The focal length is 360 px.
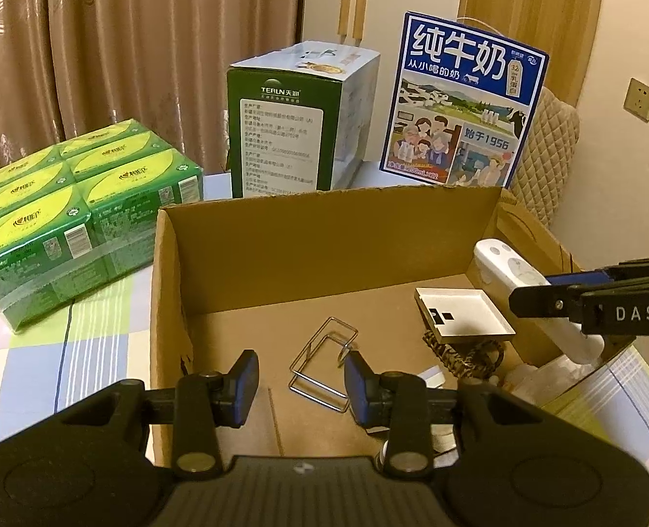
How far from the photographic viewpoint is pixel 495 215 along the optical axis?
36.2 cm

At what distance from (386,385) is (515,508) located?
0.06 meters

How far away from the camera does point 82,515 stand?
0.04 metres

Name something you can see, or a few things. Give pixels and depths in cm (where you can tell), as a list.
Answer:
- wire stand (325, 364)
- cardboard box (313, 247): 32.3 cm
- braided cord (463, 356)
- white remote control (507, 265): 21.9 cm

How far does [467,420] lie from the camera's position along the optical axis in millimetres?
78

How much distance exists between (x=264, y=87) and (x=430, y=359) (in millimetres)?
318

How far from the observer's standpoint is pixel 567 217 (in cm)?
87.1

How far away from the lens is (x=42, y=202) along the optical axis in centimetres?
29.6

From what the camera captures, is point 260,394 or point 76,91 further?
point 76,91

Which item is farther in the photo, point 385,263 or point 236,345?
point 385,263

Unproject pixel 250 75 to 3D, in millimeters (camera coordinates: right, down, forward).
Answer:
(-74, -194, 333)

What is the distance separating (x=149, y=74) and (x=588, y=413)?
4.658ft

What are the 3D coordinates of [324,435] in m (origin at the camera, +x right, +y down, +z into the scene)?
(0.002, 0.137, 0.268)

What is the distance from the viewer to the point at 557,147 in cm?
70.8

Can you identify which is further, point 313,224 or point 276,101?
point 276,101

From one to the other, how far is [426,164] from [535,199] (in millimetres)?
412

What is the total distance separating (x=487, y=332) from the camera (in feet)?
1.06

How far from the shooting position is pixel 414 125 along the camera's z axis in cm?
54.3
